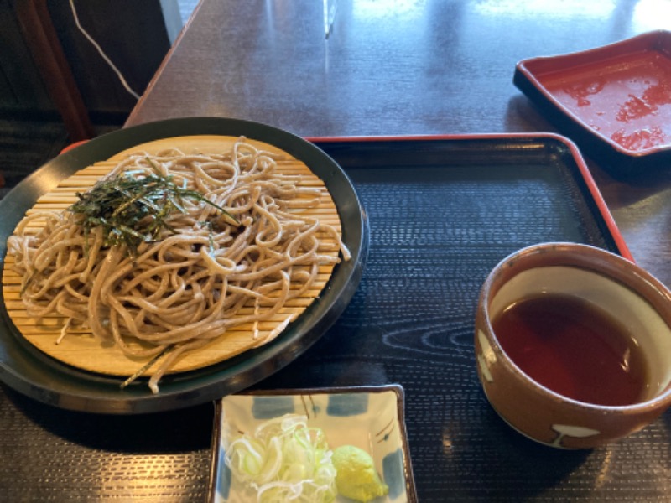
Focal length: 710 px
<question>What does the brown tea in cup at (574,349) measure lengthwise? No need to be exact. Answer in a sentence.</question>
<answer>Along its longest axis, the brown tea in cup at (574,349) measures 8 centimeters.</answer>
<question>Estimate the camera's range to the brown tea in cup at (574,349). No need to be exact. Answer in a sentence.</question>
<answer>The camera sees the brown tea in cup at (574,349) at a depth of 36 centimeters.</answer>
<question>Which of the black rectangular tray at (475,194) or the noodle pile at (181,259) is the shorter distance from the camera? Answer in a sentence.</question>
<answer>Looking at the black rectangular tray at (475,194) and the noodle pile at (181,259), what sits nearer the lens is the noodle pile.</answer>
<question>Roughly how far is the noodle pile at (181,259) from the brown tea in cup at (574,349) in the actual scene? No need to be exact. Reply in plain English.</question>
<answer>Straight-line distance, the noodle pile at (181,259) to the brown tea in cup at (574,349): 22 centimeters.</answer>
